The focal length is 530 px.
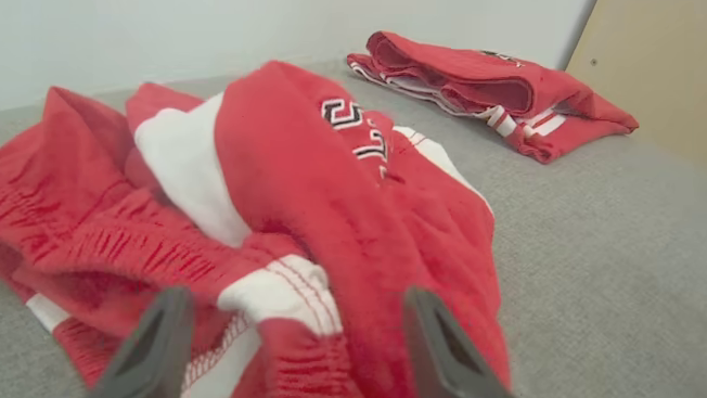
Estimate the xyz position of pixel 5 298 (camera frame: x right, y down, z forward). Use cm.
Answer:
(-12.6, 3.6, 17.5)

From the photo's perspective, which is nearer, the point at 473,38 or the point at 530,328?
the point at 530,328

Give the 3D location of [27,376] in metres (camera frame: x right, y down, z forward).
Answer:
(-0.103, 0.056, 0.151)

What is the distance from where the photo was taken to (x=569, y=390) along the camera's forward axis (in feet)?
0.724

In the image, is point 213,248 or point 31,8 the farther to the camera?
point 31,8

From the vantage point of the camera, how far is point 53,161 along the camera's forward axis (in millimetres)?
166

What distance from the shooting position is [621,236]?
0.356 metres

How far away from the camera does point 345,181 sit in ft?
0.446

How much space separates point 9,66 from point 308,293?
460 mm

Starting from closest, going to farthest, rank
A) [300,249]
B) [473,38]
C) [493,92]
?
[300,249] → [493,92] → [473,38]

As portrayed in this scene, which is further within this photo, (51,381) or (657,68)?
(657,68)

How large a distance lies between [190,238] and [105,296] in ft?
0.122

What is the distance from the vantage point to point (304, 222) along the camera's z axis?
12.7cm

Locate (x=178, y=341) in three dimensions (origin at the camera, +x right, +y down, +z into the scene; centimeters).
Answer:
(-3.1, 2.5, 8.9)

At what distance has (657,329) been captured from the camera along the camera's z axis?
279 millimetres

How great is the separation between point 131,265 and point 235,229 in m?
0.029

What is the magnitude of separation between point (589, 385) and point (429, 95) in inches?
10.73

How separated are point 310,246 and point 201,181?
42 millimetres

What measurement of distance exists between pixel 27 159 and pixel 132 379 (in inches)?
4.88

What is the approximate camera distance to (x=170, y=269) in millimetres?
130

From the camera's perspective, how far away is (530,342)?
238 mm

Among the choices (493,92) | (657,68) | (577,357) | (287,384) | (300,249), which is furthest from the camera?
(657,68)

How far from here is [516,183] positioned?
377mm
